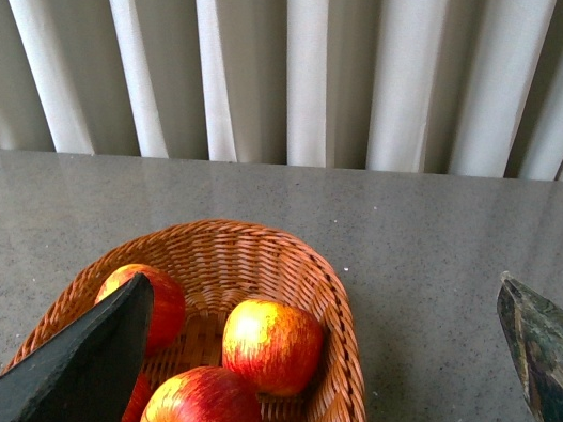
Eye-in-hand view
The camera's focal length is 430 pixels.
What's the camera depth reading for the surface at 330,130? Reply in plain English.
Answer: Relative to the camera, the surface at 330,130 sits at a depth of 652 mm.
I need the actual distance from the surface at 118,234 to the surface at 30,153, not the on-screen one. Reply in plain English.
Answer: The 3D distance between the surface at 118,234 and the surface at 30,153 comes to 347 mm.
Is the surface at 457,408 less than 200 mm from the camera? Answer yes or no.
Answer: No.
